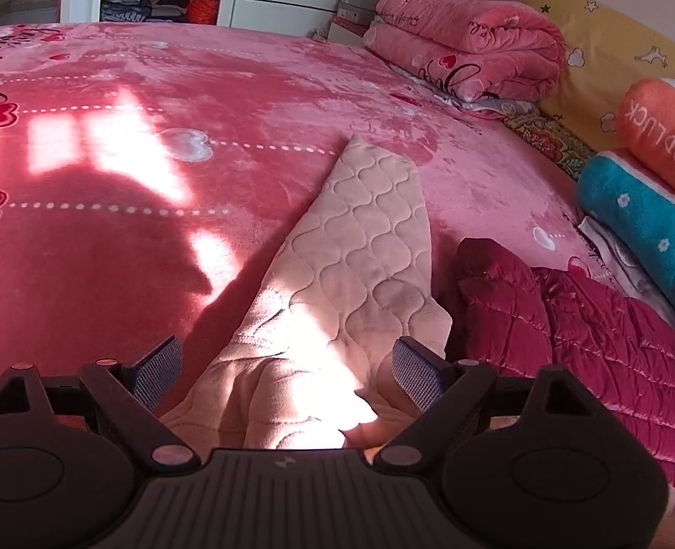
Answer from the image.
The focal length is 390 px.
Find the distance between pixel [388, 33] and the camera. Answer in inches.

46.9 in.

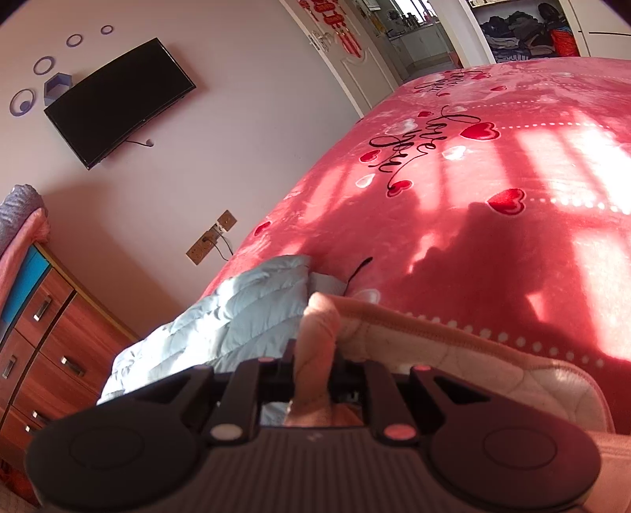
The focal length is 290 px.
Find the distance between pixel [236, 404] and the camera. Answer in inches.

2.6 in.

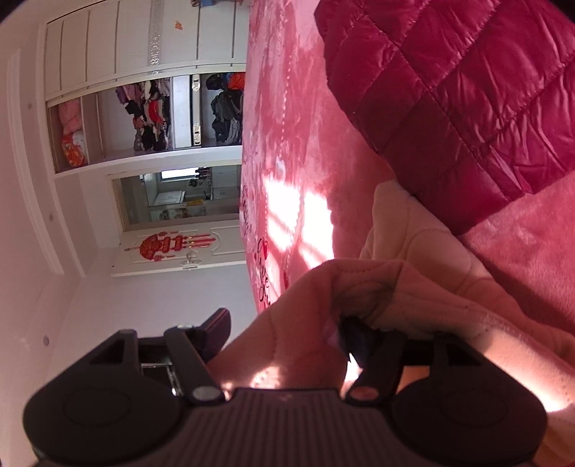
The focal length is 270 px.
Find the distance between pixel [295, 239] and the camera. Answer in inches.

20.8 in.

